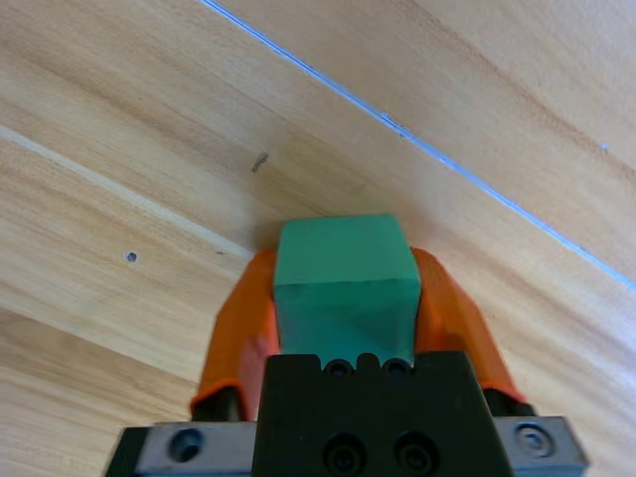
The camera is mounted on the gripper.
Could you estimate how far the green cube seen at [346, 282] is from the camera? The green cube seen at [346, 282] lies at roughly 10.7 cm from the camera.
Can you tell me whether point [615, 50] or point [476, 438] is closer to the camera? In this photo, of point [615, 50] and point [476, 438], the one closer to the camera is point [476, 438].
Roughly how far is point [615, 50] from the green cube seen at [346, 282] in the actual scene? distance from point [615, 50] to the green cube seen at [346, 282] is roughly 10.4 cm
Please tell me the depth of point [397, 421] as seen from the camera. Point [397, 421] is at a depth of 6.7 cm.
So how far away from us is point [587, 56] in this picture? The distance between the lens and point [587, 56] is 11.4 cm.
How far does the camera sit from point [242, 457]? Point [242, 457] appears at a camera distance of 7.2 cm.
